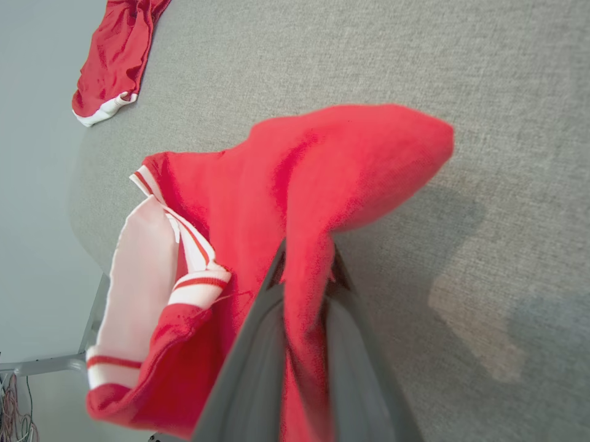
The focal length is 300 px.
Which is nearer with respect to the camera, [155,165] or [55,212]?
[155,165]

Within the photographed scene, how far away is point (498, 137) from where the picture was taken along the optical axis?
0.124 metres

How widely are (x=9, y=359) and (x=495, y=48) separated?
121.4 centimetres

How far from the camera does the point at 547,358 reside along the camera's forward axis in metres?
0.104

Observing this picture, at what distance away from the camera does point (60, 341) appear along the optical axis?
2.934ft

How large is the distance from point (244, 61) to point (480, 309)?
231 mm

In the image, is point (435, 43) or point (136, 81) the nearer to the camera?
point (435, 43)

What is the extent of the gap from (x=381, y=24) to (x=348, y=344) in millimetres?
176

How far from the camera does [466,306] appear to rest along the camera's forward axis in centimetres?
12.2

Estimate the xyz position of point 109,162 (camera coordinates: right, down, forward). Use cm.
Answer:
(-24.2, -7.6, 39.2)

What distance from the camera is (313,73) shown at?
0.628 feet

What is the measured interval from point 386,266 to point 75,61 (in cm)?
94.3

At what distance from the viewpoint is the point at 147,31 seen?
1.211ft

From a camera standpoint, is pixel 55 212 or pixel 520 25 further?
pixel 55 212

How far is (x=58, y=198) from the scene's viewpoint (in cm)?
77.3

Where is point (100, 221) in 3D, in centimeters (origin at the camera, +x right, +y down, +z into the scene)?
(-25.6, 0.0, 39.7)

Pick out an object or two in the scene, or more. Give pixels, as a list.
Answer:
- garment (295, 178)

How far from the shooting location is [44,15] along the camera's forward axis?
0.676 metres
